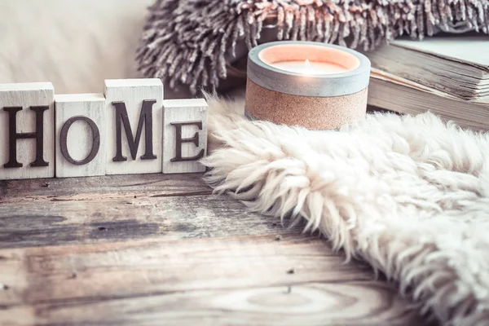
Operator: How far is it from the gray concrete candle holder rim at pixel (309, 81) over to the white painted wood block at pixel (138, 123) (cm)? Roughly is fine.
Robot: About 14 cm
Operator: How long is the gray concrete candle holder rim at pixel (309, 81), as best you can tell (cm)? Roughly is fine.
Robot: About 10 cm
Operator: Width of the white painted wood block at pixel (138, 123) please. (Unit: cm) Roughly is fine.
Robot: About 4 cm
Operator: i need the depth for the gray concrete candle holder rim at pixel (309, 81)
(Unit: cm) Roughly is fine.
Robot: About 77 cm
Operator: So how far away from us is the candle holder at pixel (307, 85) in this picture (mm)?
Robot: About 772 mm
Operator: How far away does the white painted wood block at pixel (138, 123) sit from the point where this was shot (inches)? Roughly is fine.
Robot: About 31 in
